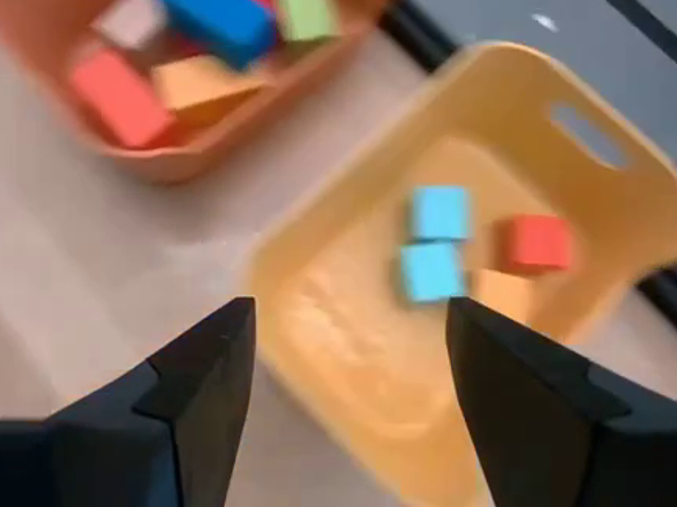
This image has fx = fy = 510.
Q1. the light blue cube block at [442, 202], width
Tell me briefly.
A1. Approximately 3.2 cm.

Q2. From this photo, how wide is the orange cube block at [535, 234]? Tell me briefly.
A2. Close to 3.7 cm.

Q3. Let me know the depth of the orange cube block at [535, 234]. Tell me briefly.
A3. Looks like 27.8 cm.

